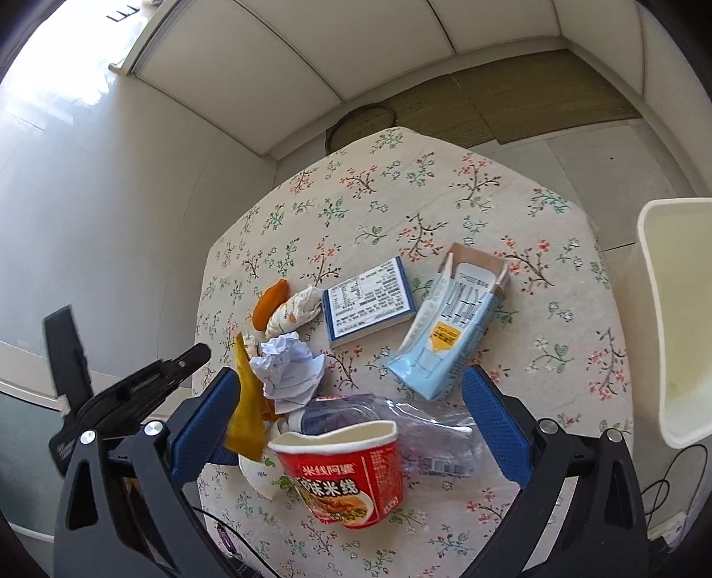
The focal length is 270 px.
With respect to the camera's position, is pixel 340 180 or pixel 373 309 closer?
pixel 373 309

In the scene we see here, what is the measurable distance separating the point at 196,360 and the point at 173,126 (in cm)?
82.3

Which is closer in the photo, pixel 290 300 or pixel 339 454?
pixel 339 454

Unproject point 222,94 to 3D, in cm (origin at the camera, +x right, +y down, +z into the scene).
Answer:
(-41.1, -64.3, 63.5)

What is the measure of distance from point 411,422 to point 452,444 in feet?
0.12

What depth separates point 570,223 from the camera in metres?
0.18

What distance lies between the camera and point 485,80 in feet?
1.81

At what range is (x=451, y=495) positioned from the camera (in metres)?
0.17

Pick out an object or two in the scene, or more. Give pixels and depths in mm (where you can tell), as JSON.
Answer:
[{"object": "clear plastic bottle", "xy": [427, 431]}, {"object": "pale blue carton", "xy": [450, 329], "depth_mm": 195}, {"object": "red noodle cup", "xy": [352, 476], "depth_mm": 161}, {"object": "white paper ball", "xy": [289, 369], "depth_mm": 254}, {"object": "white bin", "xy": [681, 311]}, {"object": "blue-edged box", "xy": [370, 300], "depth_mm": 254}]

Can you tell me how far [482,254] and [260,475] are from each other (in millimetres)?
310

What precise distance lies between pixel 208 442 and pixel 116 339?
0.58m

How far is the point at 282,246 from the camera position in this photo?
364 mm

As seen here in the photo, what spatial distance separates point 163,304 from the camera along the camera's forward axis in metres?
0.55

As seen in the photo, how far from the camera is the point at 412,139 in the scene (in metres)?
0.30

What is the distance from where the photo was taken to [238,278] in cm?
41.4

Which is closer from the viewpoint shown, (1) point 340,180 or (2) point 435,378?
(2) point 435,378

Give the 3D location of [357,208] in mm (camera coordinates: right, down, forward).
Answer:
(8, -101, 312)

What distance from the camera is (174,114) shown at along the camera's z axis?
60.9 cm
